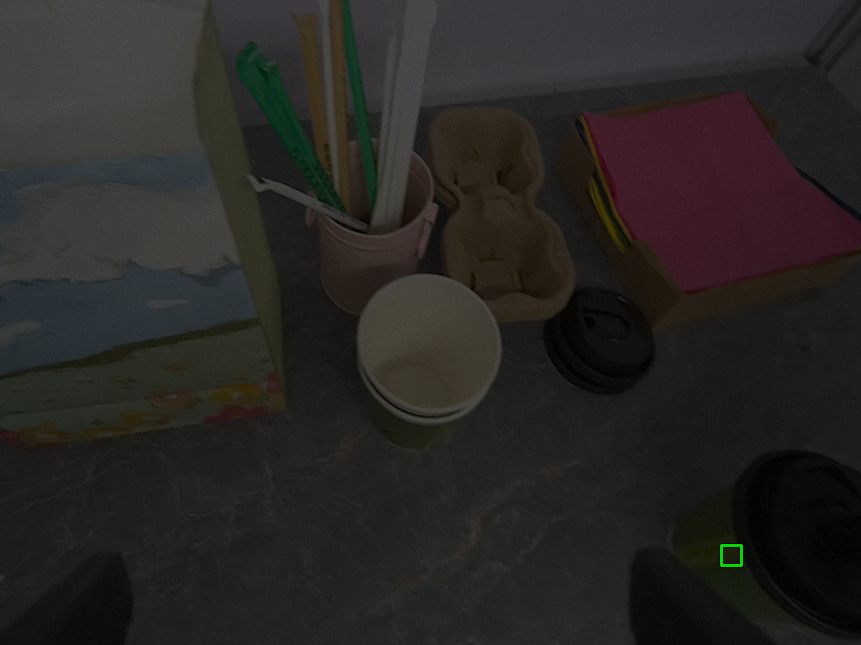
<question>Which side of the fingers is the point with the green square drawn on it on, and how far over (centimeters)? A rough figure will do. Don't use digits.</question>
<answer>Right twenty-one centimetres.</answer>
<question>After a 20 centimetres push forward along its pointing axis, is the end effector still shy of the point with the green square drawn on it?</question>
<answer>No.</answer>
